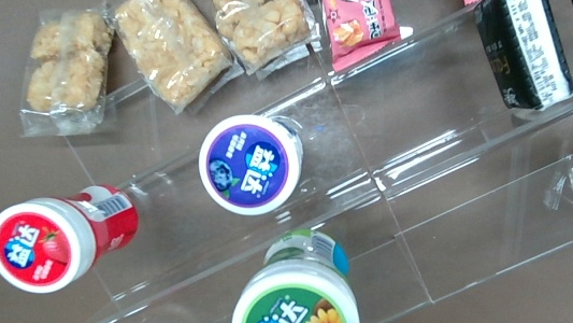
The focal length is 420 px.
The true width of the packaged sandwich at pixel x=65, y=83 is 0.07 meters.
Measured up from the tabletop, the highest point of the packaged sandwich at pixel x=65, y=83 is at 0.05 meters.
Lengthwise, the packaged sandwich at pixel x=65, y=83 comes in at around 0.11 meters.
